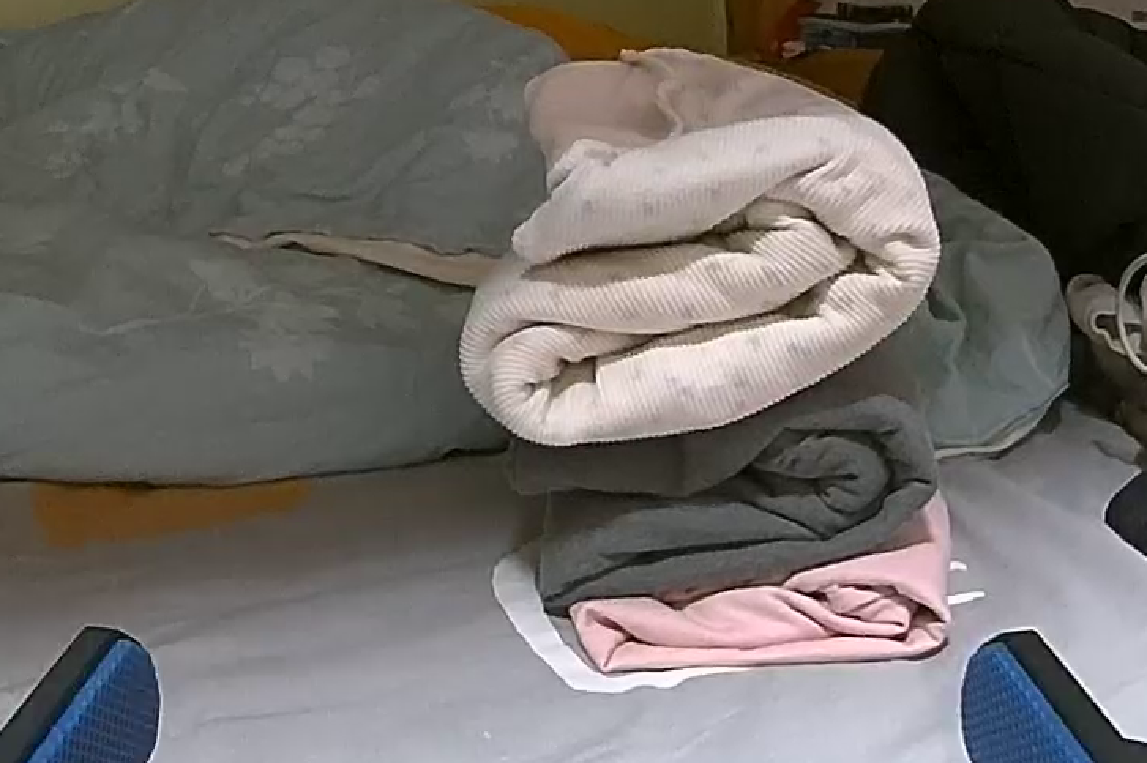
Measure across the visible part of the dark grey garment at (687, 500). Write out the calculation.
Physical size ≈ 13.1 cm
Endpoints: (542, 538), (929, 438)
Size in pixels = sqrt((929 - 542)^2 + (538 - 438)^2) = 400 px
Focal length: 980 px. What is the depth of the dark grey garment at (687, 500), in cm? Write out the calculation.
Depth = focal length * physical size / size in pixels = 980 * 13.1 / 400 = 32.1 cm
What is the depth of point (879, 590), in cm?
29.3
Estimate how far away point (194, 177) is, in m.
0.640
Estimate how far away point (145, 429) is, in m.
0.418
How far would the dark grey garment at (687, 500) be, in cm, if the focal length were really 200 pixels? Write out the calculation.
Depth = focal length * physical size / size in pixels = 200 * 13.1 / 400 = 6.5 cm
